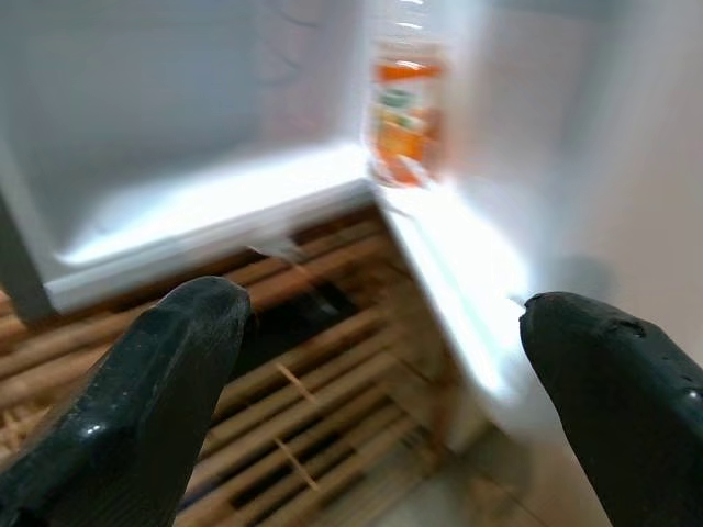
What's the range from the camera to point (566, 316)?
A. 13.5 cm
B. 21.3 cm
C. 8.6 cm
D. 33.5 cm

C

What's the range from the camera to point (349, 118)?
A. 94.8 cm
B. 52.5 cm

B

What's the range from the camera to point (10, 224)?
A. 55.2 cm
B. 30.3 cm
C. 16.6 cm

B

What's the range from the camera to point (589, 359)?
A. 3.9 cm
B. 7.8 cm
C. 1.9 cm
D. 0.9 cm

B

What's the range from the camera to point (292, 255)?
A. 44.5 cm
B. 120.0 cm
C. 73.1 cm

A

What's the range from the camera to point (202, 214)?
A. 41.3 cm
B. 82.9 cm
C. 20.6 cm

A

